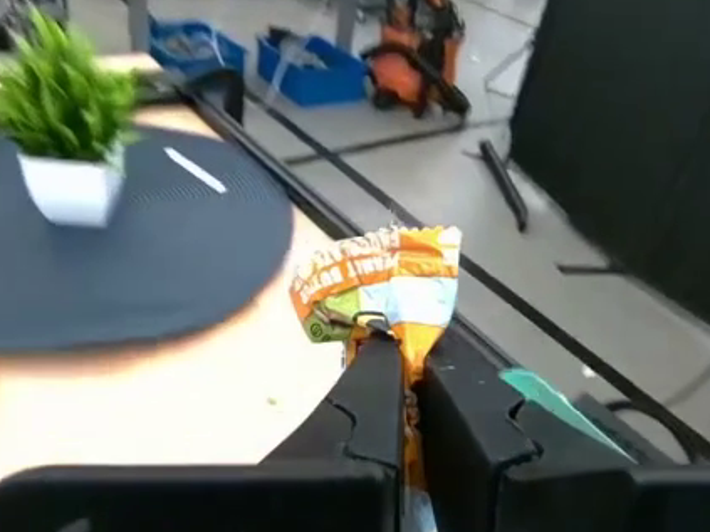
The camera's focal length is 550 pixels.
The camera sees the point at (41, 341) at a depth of 0.4 metres.
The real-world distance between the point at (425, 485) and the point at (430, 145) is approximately 2.8 metres.
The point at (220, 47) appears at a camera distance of 2.9 metres.
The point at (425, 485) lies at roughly 0.1 metres from the camera.
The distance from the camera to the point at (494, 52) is 4.1 metres.
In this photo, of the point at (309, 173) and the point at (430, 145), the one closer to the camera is the point at (309, 173).
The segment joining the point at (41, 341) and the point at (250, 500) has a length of 0.4 metres.
